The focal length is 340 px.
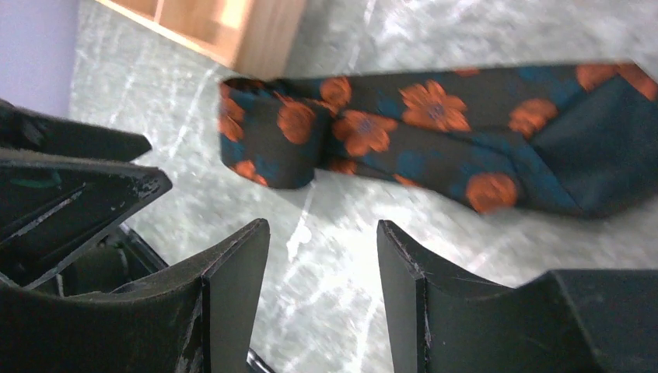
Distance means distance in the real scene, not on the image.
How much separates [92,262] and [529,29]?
0.47 metres

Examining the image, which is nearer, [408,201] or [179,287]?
[179,287]

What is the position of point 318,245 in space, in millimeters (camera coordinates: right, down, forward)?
(-8, 46, 261)

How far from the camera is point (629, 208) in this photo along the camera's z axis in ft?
0.50

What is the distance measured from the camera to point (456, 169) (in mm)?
183

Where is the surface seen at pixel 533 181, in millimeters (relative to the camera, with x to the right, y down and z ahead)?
(101, -2, 163)

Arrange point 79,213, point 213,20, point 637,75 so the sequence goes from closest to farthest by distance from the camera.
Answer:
1. point 637,75
2. point 79,213
3. point 213,20

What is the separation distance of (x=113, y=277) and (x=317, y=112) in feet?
1.15

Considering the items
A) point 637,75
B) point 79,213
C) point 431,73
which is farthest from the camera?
point 431,73

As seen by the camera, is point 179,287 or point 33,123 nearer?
point 179,287

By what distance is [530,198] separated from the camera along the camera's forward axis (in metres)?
0.16

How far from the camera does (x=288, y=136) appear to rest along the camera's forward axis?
7.97 inches

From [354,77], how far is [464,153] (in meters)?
0.09

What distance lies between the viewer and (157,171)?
0.19m

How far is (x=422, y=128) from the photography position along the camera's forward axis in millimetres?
200

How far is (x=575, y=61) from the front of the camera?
16.3cm

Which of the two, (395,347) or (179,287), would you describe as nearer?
(179,287)

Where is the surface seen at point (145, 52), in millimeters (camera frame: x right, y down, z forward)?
(-218, -159, 400)

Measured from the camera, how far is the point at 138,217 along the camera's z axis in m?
0.43

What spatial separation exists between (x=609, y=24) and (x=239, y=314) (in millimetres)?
204

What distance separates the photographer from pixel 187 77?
0.35m

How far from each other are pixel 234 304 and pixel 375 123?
15.0 centimetres

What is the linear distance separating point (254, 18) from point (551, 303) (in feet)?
0.81
